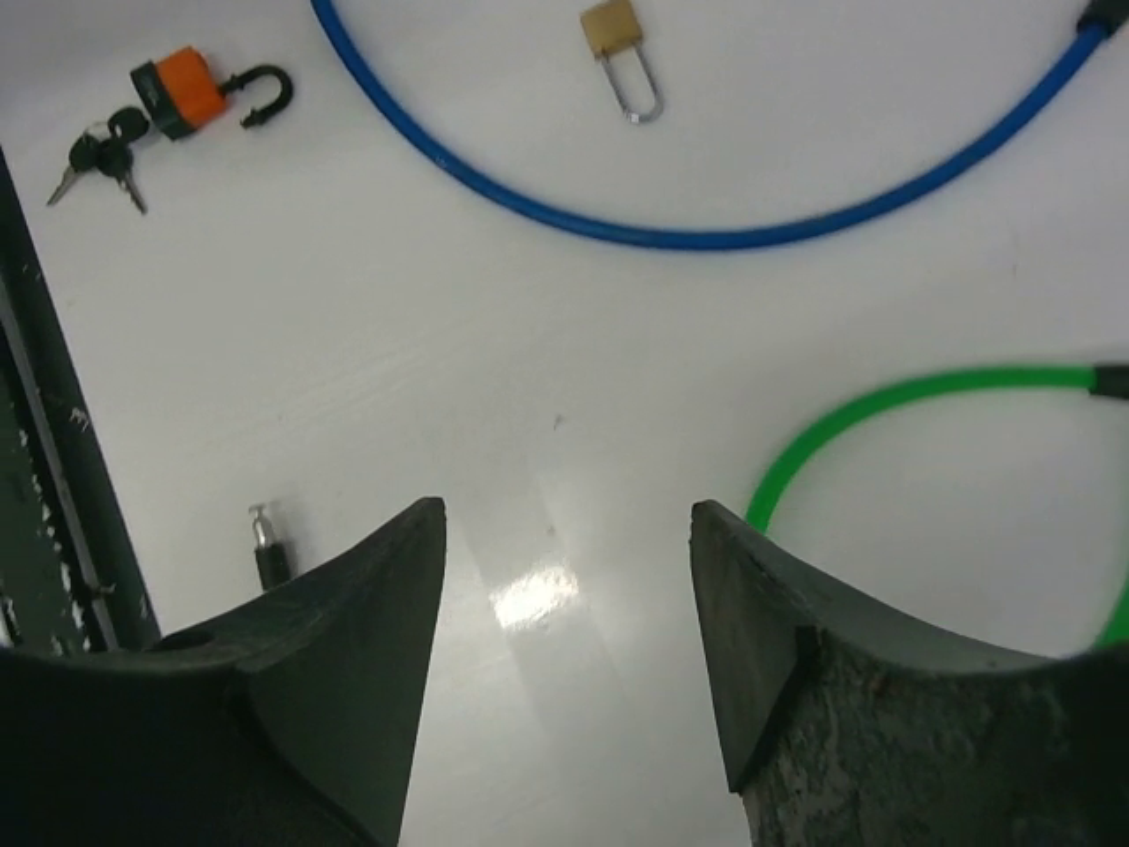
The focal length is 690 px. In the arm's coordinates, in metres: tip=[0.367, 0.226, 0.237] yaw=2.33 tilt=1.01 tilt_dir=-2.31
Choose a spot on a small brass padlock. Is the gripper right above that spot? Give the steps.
Small brass padlock: at (613, 30)
Going straight down, the gripper lands at: (620, 519)
Error right in the picture ≈ -0.001 m
Error up in the picture ≈ 0.278 m
Picture right, in the arm's axes = (cos(yaw), sin(yaw)) = (cos(2.33), sin(2.33)) = (-0.688, 0.725)
Picture up, in the arm's axes = (-sin(yaw), cos(yaw)) = (-0.725, -0.688)
Move = error right × picture right + error up × picture up = -0.001 × (-0.688, 0.725) + 0.278 × (-0.725, -0.688) = (-0.201, -0.192) m
New position = tip + move = (0.367, 0.226) + (-0.201, -0.192) = (0.166, 0.034) m
Length of the move = √((-0.201)² + (-0.192)²) = 0.278 m
Lined up (within 0.02 m)? 0.278 ≥ 0.02, so no
